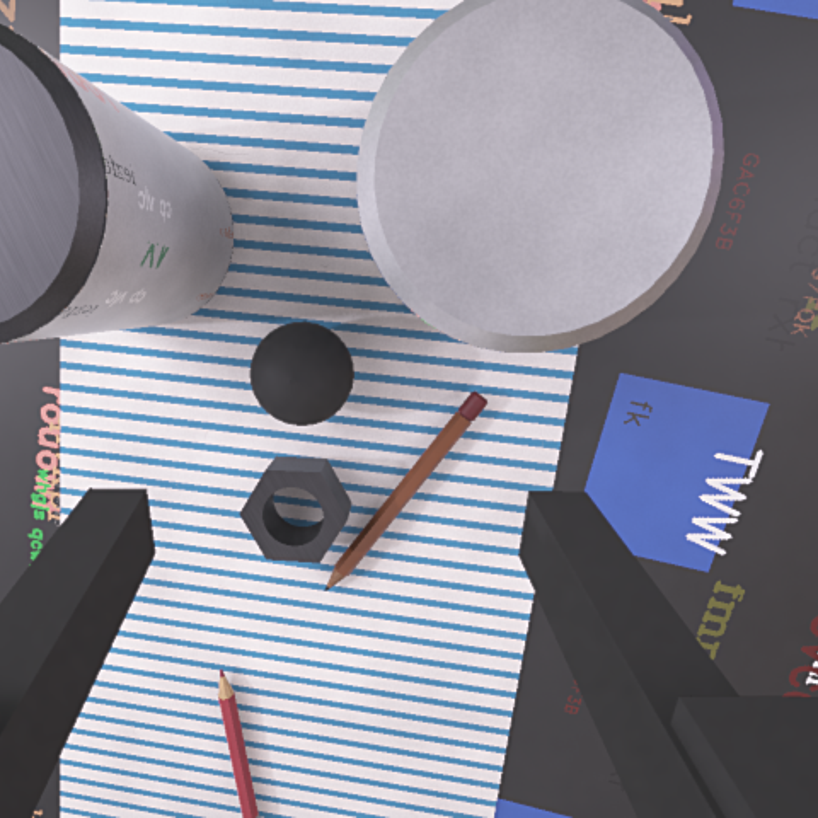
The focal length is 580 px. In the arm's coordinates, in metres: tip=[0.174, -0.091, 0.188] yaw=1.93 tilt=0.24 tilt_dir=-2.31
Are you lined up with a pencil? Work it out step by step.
Pencil: pixel (408, 486)
Going straight down, the gripper lands at: (369, 410)
Offset right in the image ≈ 0.016 m
Offset up in the image ≈ -0.031 m
Image right, in the arm's axes = (cos(yaw), sin(yaw)) = (cos(1.93), sin(1.93)) = (-0.352, 0.936)
Image up, in the arm's axes = (-sin(yaw), cos(yaw)) = (-0.936, -0.352)
Move = offset right × image right + offset up × image up = 0.016 × (-0.352, 0.936) + (-0.031) × (-0.936, -0.352) = (0.023, 0.026) m
Goal = tip + move = (0.174, -0.091) + (0.023, 0.026) = (0.197, -0.065) m
Distance to move = √(0.023² + 0.026²) = 0.035 m
Lined up (within 0.02 m)? 0.035 ≥ 0.02, so no
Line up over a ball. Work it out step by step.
Ball: pixel (302, 374)
Going straight down, the gripper lands at: (369, 410)
Offset right in the image ≈ -0.021 m
Offset up in the image ≈ 0.020 m
Image right, in the arm's axes = (cos(yaw), sin(yaw)) = (cos(1.93), sin(1.93)) = (-0.352, 0.936)
Image up, in the arm's axes = (-sin(yaw), cos(yaw)) = (-0.936, -0.352)
Move = offset right × image right + offset up × image up = -0.021 × (-0.352, 0.936) + 0.020 × (-0.936, -0.352) = (-0.011, -0.027) m
Goal = tip + move = (0.174, -0.091) + (-0.011, -0.027) = (0.163, -0.118) m
Distance to move = √((-0.011)² + (-0.027)²) = 0.029 m
Lined up to begin with (within 0.02 m)? 0.029 ≥ 0.02, so no
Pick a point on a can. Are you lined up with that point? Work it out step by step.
Can: pixel (539, 169)
Going straight down, the gripper lands at: (369, 410)
Offset right in the image ≈ 0.039 m
Offset up in the image ≈ 0.072 m
Image right, in the arm's axes = (cos(yaw), sin(yaw)) = (cos(1.93), sin(1.93)) = (-0.352, 0.936)
Image up, in the arm's axes = (-sin(yaw), cos(yaw)) = (-0.936, -0.352)
Move = offset right × image right + offset up × image up = 0.039 × (-0.352, 0.936) + 0.072 × (-0.936, -0.352) = (-0.081, 0.011) m
Goal = tip + move = (0.174, -0.091) + (-0.081, 0.011) = (0.093, -0.080) m
Distance to move = √((-0.081)² + 0.011²) = 0.082 m
Lined up (within 0.02 m)? 0.082 ≥ 0.02, so no
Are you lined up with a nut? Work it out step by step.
Nut: pixel (287, 534)
Going straight down, the gripper lands at: (369, 410)
Offset right in the image ≈ -0.034 m
Offset up in the image ≈ -0.053 m
Image right, in the arm's axes = (cos(yaw), sin(yaw)) = (cos(1.93), sin(1.93)) = (-0.352, 0.936)
Image up, in the arm's axes = (-sin(yaw), cos(yaw)) = (-0.936, -0.352)
Move = offset right × image right + offset up × image up = -0.034 × (-0.352, 0.936) + (-0.053) × (-0.936, -0.352) = (0.062, -0.013) m
Goal = tip + move = (0.174, -0.091) + (0.062, -0.013) = (0.236, -0.104) m
Distance to move = √(0.062² + (-0.013)²) = 0.063 m
Lined up (within 0.02 m)? 0.063 ≥ 0.02, so no
